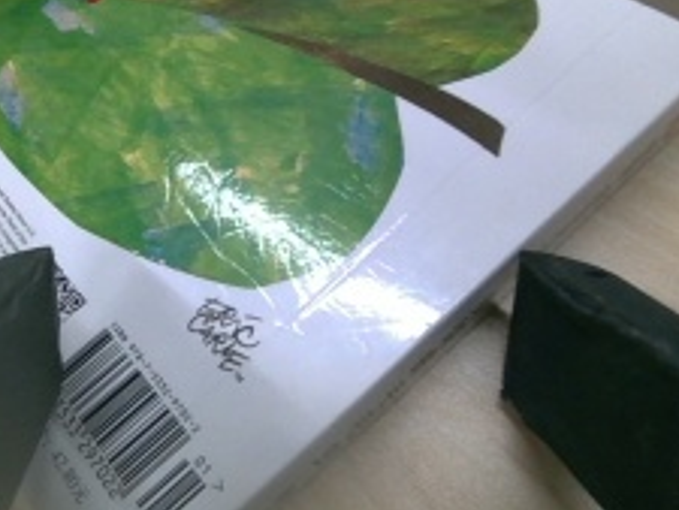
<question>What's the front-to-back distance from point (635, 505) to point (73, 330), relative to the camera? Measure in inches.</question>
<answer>roughly 0.8 inches</answer>
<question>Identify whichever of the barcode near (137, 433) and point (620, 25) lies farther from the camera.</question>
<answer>point (620, 25)</answer>
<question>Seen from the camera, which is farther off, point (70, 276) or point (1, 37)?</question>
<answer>point (1, 37)</answer>
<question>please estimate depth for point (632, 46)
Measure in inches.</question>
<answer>roughly 4.7 inches</answer>
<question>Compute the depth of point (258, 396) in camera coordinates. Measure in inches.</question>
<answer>roughly 3.5 inches</answer>
